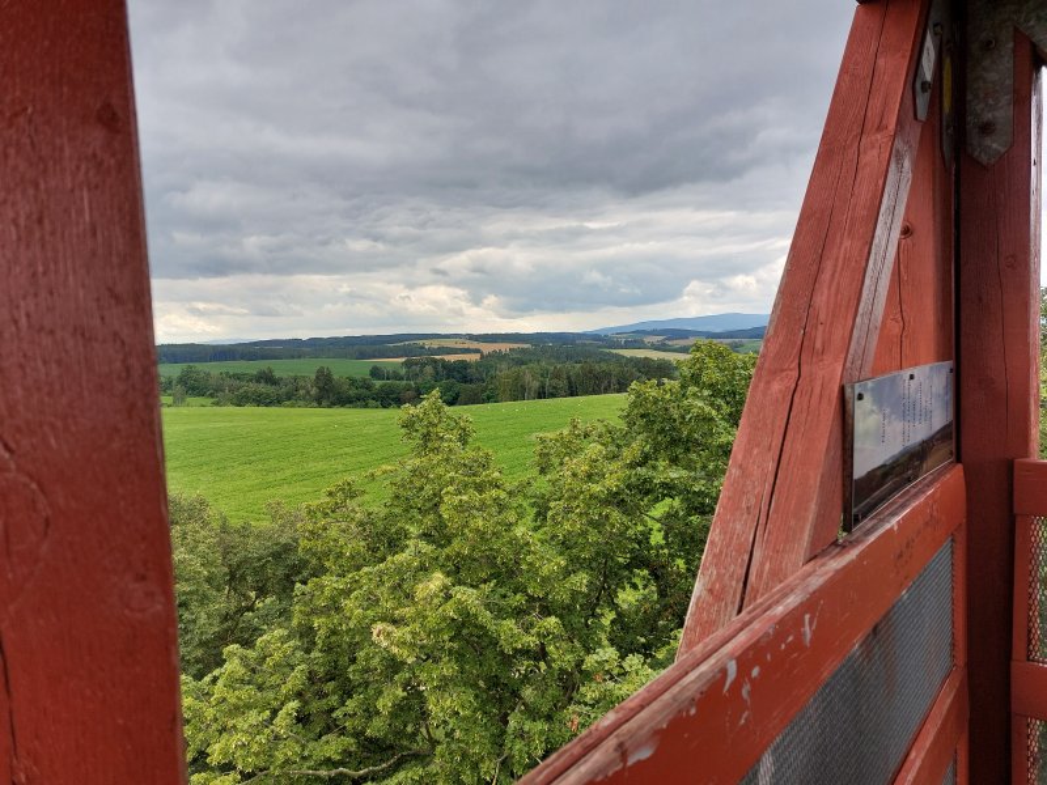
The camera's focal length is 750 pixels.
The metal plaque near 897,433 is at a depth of 1.16 m.
